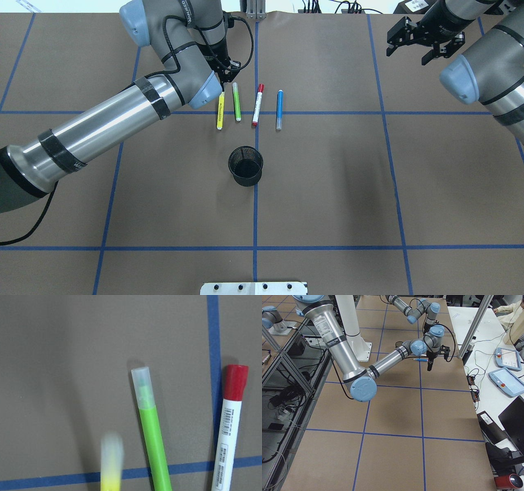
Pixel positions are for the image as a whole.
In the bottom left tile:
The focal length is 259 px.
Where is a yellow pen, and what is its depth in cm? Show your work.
Pixel: (110, 472)
Opposite edges: (101, 471), (122, 471)
Size in pixels = 122 - 101 = 21 px
Actual size ≈ 2.0 cm
Depth = focal length × actual size / size in pixels = 259 × 2.0 / 21 = 24.7 cm
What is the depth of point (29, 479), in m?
0.25
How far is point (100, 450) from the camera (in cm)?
24.6
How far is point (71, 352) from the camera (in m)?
0.23
